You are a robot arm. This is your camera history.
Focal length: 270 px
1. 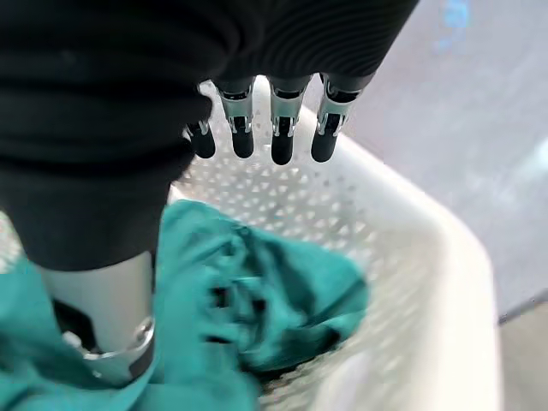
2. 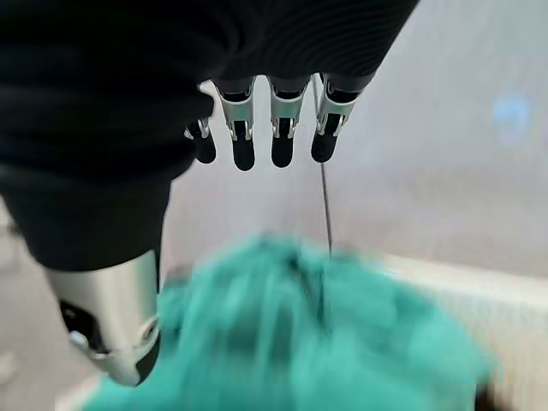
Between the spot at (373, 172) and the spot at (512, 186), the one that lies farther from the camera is the spot at (373, 172).
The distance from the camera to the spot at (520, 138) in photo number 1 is 37.9 centimetres.
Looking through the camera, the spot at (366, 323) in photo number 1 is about 18.4 centimetres away.
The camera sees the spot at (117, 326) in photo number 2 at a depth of 7.8 centimetres.
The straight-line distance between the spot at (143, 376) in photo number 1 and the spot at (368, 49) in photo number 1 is 16.2 centimetres.
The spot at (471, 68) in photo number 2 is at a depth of 45.5 centimetres.
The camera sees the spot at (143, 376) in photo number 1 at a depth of 12.9 centimetres.
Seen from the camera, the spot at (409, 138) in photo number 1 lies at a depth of 44.6 centimetres.
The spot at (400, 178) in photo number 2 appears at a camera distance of 55.7 centimetres.
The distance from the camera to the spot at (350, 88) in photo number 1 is 11.2 centimetres.
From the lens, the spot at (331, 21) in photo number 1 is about 7.1 centimetres away.
